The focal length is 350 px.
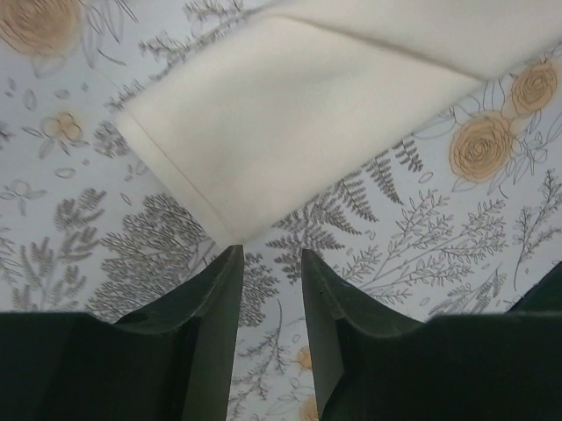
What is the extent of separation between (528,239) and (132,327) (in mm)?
255

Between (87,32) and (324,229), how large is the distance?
0.15m

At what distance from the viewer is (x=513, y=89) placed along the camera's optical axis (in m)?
0.19

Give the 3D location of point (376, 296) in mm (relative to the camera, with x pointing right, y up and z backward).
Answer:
(68, -55, -228)

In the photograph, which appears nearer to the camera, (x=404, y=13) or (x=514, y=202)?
(x=404, y=13)

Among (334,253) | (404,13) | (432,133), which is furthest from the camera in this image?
(334,253)

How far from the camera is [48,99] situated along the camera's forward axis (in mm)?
161

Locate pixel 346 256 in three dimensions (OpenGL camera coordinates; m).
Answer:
(0.045, -0.027, -0.214)

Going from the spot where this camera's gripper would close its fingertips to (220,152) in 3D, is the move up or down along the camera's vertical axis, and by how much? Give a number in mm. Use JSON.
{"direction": "up", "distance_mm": 46}

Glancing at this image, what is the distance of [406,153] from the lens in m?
0.19

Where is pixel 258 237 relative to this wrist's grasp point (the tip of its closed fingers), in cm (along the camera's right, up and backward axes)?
(-0.8, 0.4, -5.2)

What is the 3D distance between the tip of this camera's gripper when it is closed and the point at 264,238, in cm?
5.3

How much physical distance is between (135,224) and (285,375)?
0.488 ft

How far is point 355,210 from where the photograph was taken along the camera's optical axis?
203 mm

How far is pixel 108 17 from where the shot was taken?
0.15 metres

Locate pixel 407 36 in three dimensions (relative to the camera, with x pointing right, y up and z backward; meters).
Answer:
(0.060, 0.080, -0.153)

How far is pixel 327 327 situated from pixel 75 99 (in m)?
0.16

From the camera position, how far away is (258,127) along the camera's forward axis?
158mm

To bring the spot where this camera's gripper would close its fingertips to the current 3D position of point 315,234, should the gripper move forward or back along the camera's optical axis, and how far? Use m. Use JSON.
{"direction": "forward", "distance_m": 0.056}

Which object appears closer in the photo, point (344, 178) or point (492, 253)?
point (344, 178)

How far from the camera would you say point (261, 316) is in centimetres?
22.2

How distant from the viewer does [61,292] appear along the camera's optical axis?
198 millimetres

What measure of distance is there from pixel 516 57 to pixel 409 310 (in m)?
0.16

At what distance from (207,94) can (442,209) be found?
0.504ft

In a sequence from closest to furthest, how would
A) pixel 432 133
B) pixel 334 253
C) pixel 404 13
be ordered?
1. pixel 404 13
2. pixel 432 133
3. pixel 334 253

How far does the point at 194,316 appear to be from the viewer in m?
0.08
